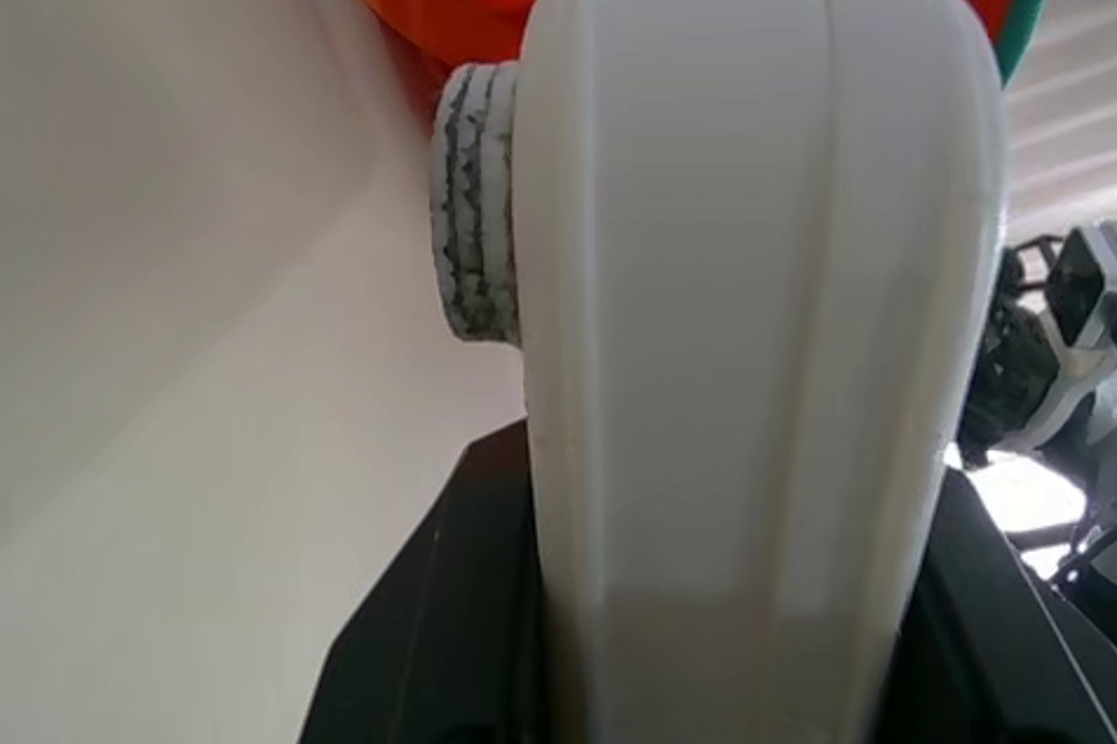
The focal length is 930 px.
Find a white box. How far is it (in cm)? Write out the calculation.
Location: (752, 397)
Edges: (529, 404), (958, 415)
Size in the image = √((958 − 529)² + (415 − 404)²) = 429 px
Real size ≈ 2.6 cm
Depth = focal length × real size ÷ size in the image = 930 × 2.6 ÷ 429 = 5.6 cm
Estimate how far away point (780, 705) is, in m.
0.06
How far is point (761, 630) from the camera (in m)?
0.06
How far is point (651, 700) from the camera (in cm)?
6.4
